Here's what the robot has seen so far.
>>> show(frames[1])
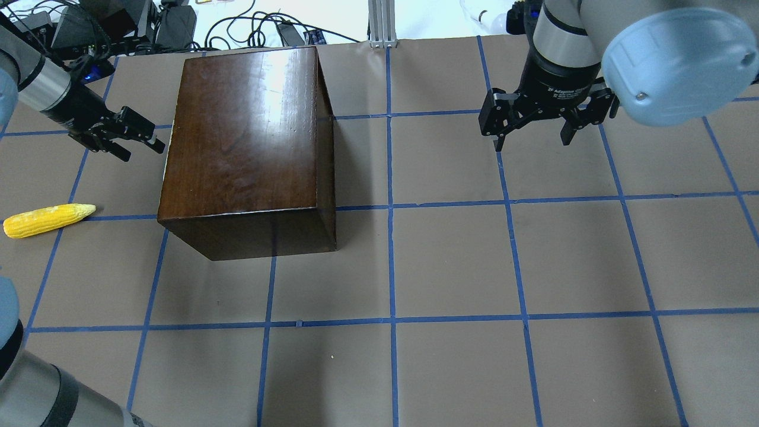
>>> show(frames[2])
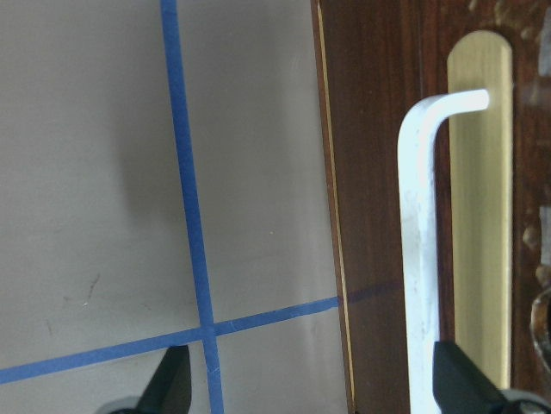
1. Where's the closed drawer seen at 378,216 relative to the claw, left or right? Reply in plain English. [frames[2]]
It's right for the closed drawer seen at 378,216.
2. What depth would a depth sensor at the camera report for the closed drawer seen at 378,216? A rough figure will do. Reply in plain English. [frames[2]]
24 cm from the camera.
